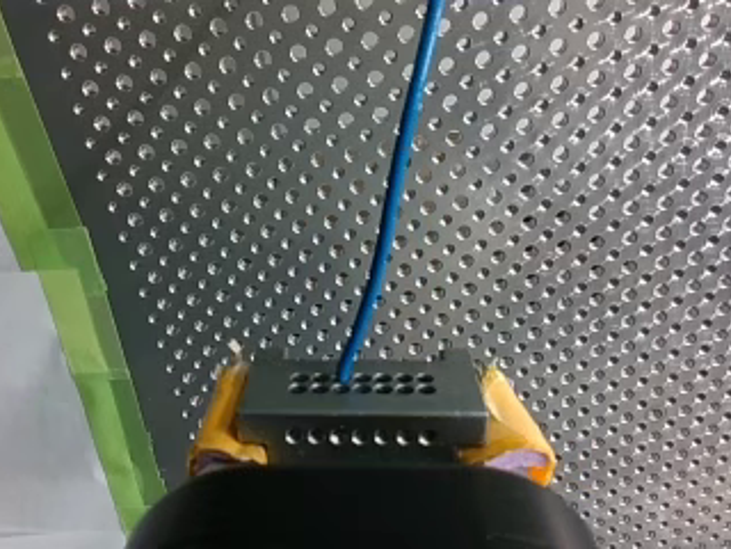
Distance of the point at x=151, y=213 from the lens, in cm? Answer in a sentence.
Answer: Measured from the camera, the point at x=151, y=213 is 42.5 cm away.
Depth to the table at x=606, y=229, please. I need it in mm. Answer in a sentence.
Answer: The table at x=606, y=229 lies at roughly 429 mm from the camera.
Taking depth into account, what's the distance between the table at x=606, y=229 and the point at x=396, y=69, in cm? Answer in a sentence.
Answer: The Euclidean distance from the table at x=606, y=229 to the point at x=396, y=69 measures 16.3 cm.
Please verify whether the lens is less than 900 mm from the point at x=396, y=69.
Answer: yes
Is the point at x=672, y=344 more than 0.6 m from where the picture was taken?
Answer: no
